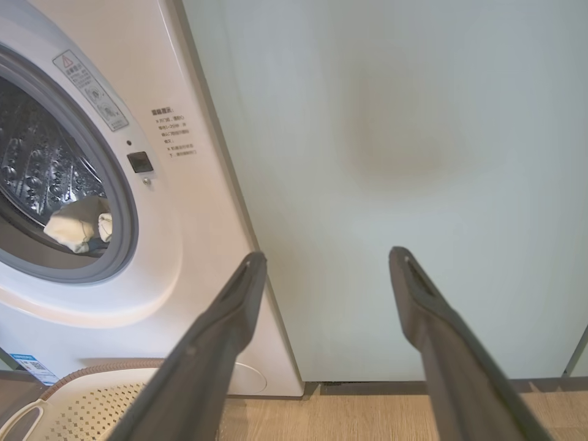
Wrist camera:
The distance between the lens and point x=327, y=139 is 0.290 m.
From the look of it, point x=558, y=27 is 0.212 m from the camera.
The camera is separated from point x=474, y=30 by 0.226 m.
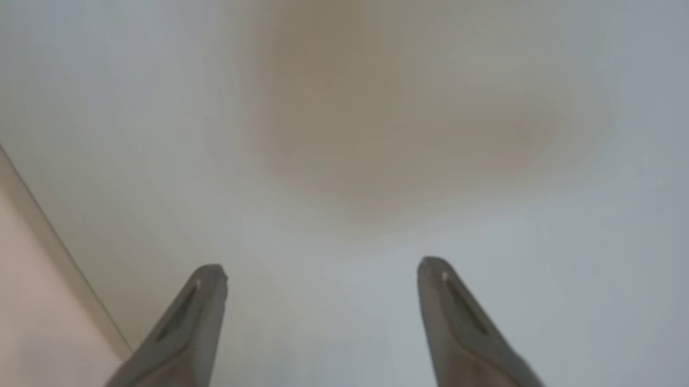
The distance between the lens and point x=295, y=257 is 0.222 m.
From the look of it, point x=633, y=214 is 0.215 m from the camera.
The camera is separated from point x=409, y=239 by 0.218 m.
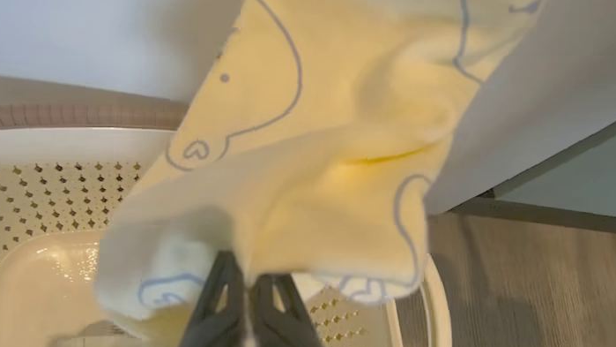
The distance between the lens and point x=19, y=38 is 0.213 m.
From the look of it, point x=149, y=7 is 0.204 m from the camera.
The camera is separated from point x=496, y=132 by 0.317 m.
